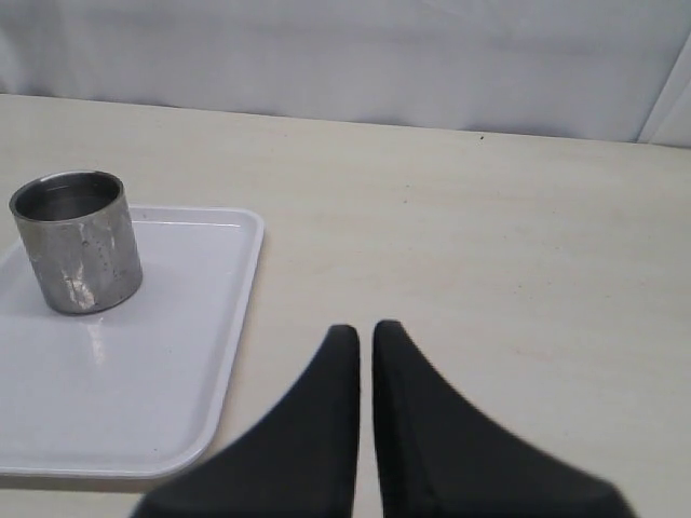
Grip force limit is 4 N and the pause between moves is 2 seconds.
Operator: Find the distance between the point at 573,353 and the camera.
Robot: Around 37.9 cm.
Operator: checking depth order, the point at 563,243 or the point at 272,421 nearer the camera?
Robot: The point at 272,421.
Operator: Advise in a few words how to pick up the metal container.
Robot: Grip its sides gently, keeping it upright.
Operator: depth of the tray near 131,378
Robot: Around 34.3 cm.
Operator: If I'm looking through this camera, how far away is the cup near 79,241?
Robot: Around 36.0 cm.
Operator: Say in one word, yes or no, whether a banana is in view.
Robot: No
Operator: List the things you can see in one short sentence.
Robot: A metal cup sits on a pale tray on a light tabletop, with dark gripper fingers in front.
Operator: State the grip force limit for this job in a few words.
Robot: 4 N
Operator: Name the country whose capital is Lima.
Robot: Peru
